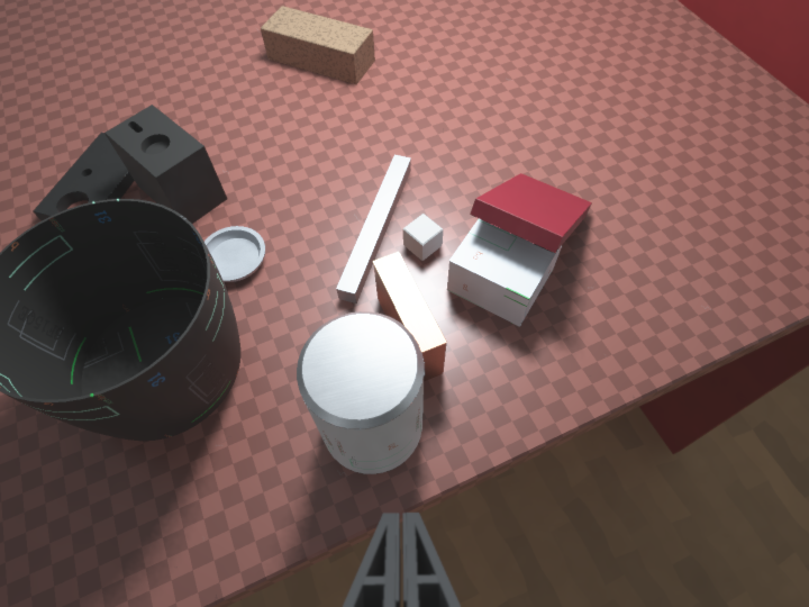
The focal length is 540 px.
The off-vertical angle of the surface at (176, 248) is 5°.
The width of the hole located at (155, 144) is 0.025m.
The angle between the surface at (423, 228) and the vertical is 90°.
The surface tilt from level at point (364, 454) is 90°.
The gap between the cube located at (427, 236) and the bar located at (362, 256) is 0.020m.
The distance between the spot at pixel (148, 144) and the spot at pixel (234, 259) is 0.124m.
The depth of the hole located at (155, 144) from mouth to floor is 0.009m.
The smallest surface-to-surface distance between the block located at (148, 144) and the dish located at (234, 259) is 0.032m.
